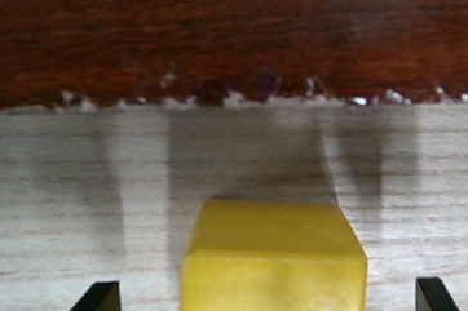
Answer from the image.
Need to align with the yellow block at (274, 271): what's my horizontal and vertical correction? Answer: Needs 0 cm right and 2 cm up to point at the yellow block at (274, 271).
